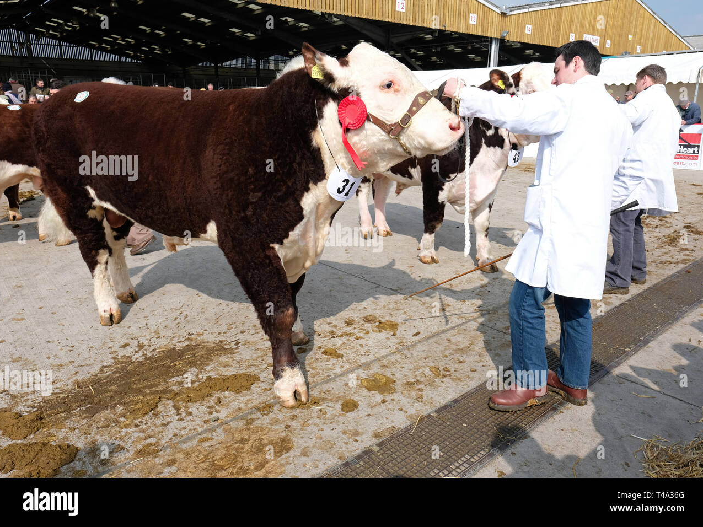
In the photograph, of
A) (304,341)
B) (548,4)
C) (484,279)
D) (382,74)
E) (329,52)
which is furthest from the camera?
(329,52)

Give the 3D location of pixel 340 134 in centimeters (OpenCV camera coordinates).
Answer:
(-6, -72, 262)

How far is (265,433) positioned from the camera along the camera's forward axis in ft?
8.85

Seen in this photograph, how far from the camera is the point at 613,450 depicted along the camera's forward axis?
2557 mm

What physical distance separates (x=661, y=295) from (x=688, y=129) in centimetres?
1055

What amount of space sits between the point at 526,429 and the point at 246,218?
2.05 metres

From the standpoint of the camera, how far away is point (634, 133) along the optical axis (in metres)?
4.69

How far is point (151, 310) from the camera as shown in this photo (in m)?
4.41

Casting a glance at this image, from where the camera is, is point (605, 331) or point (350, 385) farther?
point (605, 331)

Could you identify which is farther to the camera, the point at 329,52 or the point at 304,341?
the point at 329,52

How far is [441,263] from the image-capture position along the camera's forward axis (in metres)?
5.66

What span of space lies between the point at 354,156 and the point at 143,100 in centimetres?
176

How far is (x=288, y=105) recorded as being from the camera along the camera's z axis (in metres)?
2.71

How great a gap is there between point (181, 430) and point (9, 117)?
521cm

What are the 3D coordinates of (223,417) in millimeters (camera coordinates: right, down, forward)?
(-771, 929, 2857)

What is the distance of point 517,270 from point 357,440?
1377 mm

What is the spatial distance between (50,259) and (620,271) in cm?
639

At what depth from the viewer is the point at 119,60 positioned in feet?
102

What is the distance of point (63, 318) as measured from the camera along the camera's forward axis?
4.22 m

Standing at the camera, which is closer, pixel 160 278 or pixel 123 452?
pixel 123 452

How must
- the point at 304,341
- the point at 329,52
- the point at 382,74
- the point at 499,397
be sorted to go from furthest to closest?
the point at 329,52
the point at 304,341
the point at 499,397
the point at 382,74

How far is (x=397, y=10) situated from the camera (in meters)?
17.6

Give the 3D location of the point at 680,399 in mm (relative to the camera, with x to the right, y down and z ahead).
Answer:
(2098, 871, 3013)
